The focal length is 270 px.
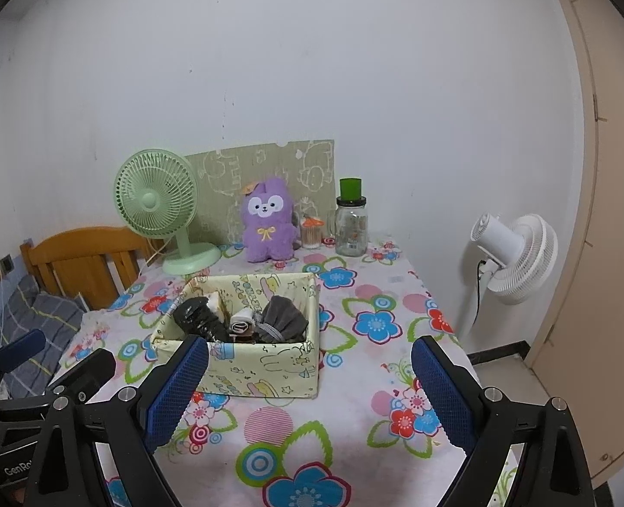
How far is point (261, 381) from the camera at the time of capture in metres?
0.28

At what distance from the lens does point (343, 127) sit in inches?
26.06

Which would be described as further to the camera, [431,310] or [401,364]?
[431,310]

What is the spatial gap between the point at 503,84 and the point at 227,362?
40.82 inches

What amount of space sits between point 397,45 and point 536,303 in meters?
1.25

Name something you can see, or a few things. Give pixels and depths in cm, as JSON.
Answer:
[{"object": "white floor fan", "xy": [514, 262], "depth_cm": 59.7}, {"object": "purple plush toy", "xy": [268, 221], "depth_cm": 64.3}, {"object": "pale yellow cartoon-print fabric box", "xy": [259, 370], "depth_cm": 26.7}, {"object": "rolled grey-white cloth", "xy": [242, 324], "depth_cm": 31.6}]

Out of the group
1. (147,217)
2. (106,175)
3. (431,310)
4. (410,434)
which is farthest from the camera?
(106,175)

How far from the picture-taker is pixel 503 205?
2.428 feet

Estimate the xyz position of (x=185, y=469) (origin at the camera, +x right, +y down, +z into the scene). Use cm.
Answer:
(-14.0, 23.6, 19.5)

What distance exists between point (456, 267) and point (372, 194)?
1.338ft

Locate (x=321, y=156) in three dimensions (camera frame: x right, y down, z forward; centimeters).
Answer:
(2.7, -26.5, 69.4)

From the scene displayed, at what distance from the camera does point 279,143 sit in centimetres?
67.8

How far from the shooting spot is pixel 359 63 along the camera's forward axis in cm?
58.2

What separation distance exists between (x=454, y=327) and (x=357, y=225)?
0.68 meters

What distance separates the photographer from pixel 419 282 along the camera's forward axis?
0.53 m

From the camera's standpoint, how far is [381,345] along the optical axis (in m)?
0.37

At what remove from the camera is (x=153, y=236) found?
0.56m

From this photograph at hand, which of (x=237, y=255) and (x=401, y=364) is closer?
(x=401, y=364)
